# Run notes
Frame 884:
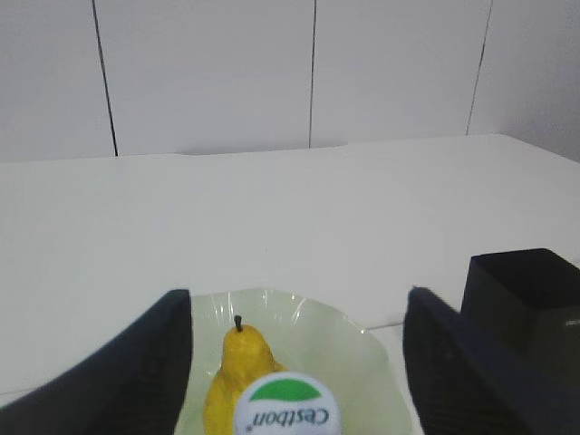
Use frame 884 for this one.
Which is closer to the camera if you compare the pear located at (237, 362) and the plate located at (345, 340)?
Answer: The pear is closer to the camera.
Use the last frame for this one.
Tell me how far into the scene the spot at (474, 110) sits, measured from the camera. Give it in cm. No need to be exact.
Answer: It's 103 cm away.
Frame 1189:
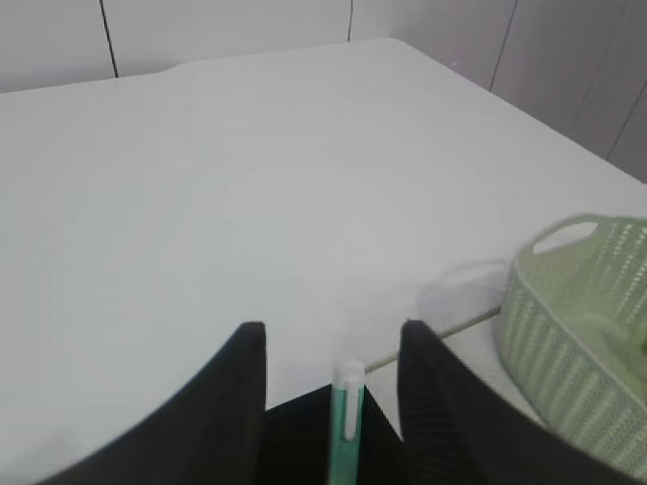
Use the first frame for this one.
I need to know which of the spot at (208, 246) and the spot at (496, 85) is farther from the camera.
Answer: The spot at (496, 85), I'd say.
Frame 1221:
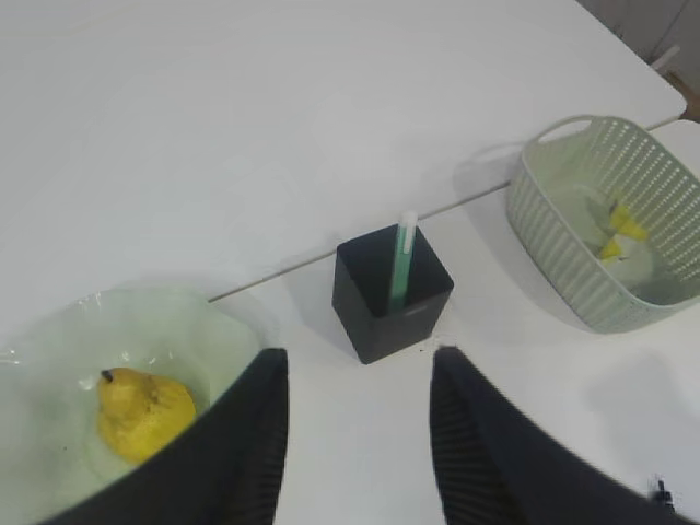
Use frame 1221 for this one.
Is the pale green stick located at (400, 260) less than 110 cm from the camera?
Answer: yes
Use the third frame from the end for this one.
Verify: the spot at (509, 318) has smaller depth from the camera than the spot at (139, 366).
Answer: no
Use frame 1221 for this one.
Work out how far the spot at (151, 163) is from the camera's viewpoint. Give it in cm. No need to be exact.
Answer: Close to 61 cm.
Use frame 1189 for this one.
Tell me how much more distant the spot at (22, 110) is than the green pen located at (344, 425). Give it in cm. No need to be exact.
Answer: That's about 40 cm.
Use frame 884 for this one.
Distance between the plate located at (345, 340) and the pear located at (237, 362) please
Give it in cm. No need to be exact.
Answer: Roughly 11 cm.
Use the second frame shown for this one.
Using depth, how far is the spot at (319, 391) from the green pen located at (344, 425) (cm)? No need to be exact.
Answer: 2 cm or so.
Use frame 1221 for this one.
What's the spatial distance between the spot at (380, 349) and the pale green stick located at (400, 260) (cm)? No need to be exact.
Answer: Roughly 9 cm in a straight line.
